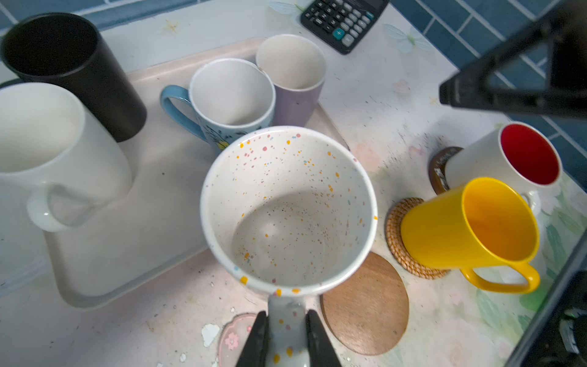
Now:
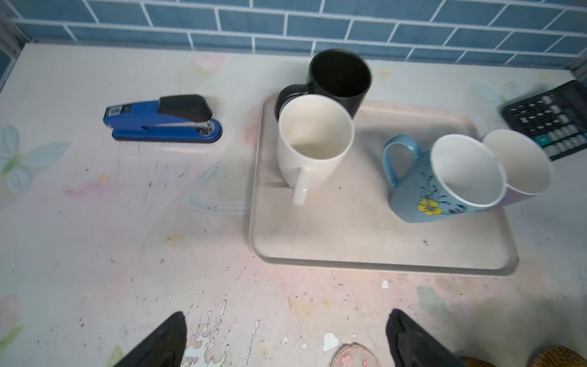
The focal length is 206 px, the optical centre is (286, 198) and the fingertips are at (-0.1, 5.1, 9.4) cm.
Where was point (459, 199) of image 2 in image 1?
[231, 127]
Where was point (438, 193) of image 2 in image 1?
[214, 131]
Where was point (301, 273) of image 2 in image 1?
[151, 288]
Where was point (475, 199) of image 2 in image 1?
[251, 119]
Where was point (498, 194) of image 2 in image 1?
[270, 102]
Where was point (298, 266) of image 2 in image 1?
[144, 282]
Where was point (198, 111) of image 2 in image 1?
out of view
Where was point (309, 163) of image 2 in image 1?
[36, 175]
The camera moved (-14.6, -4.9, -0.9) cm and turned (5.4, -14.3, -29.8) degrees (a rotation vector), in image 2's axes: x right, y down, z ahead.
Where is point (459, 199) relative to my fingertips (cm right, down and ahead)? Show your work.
Match in image 1: (231, 127)
Lens distortion: small
With the camera's turn undone = (231, 127) rotated by (-5.4, 14.3, 29.8) degrees = (318, 144)
Parallax in x = 318 - 459 = -141 px
Pixels from centre = 318 - 286 = 32 px
Depth = (focal length * move right - pixels from centre * move ahead) / parallax = (206 * (-14.6) - 32 * (-0.9)) / (-141) = (-3007.6 - (-28.8)) / (-141) = -2978.8 / (-141) = 21.1 cm
Right of the camera = (x - centre x) * depth / focal length = (459 - 286) * 21.1 / 206 = 17.7 cm
Down from the camera = (y - centre y) * depth / focal length = (199 - 198) * 21.1 / 206 = 0.1 cm
From the fingertips = (right, down, depth) - fingertips = (17.7, 0.1, 21.1) - (-0.1, 5.1, 9.4) = (17.8, -5.0, 11.7) cm
Between the fingers? no
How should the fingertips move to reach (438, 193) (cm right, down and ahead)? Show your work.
Match in image 1: (214, 131)
Lens distortion: small
With the camera's turn undone = (214, 131) rotated by (-5.4, 14.3, 29.8) degrees = (302, 141)
Parallax in x = 302 - 438 = -136 px
Pixels from centre = 302 - 286 = 16 px
Depth = (focal length * move right - pixels from centre * move ahead) / parallax = (206 * (-14.6) - 16 * (-0.9)) / (-136) = (-3007.6 - (-14.4)) / (-136) = -2993.2 / (-136) = 22.0 cm
Right of the camera = (x - centre x) * depth / focal length = (438 - 286) * 22.0 / 206 = 16.2 cm
Down from the camera = (y - centre y) * depth / focal length = (193 - 198) * 22.0 / 206 = -0.5 cm
From the fingertips = (right, down, depth) - fingertips = (16.2, -0.5, 22.0) - (-0.1, 5.1, 9.4) = (16.3, -5.6, 12.6) cm
Between the fingers? no
